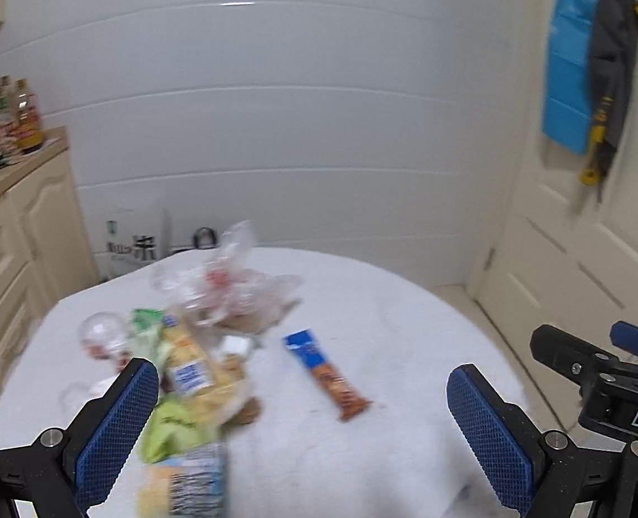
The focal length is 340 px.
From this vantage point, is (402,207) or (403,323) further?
(402,207)

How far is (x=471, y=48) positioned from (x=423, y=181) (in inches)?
19.97

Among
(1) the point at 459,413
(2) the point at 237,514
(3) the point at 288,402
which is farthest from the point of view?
(3) the point at 288,402

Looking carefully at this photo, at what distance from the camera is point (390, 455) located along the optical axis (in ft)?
0.84

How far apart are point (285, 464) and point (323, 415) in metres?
0.06

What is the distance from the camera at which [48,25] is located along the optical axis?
0.70 m

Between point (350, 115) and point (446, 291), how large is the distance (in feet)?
2.72

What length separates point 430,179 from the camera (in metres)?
1.16

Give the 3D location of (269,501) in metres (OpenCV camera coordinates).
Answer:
(-0.035, 0.189, 0.221)

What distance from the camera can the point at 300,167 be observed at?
45.23 inches

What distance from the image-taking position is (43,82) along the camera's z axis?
2.709 feet

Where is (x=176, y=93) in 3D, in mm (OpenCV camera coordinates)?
(-458, -541, 973)

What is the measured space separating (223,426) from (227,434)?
0.037ft

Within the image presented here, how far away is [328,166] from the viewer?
1.15m

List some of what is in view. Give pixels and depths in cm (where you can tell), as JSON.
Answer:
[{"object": "cream door", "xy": [634, 188]}, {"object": "white cloth", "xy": [356, 322], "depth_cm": 40.3}, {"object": "blue-and-brown snack bar wrapper", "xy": [325, 375]}]

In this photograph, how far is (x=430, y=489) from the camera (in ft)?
0.74

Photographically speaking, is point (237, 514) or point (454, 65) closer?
point (237, 514)

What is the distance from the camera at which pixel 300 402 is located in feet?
1.01
